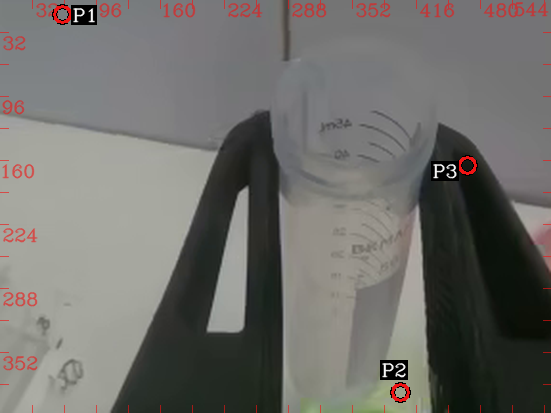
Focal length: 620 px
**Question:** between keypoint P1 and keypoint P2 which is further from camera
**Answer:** keypoint P1

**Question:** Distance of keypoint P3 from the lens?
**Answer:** 10.7 cm

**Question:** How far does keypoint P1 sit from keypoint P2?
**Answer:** 32.6 cm

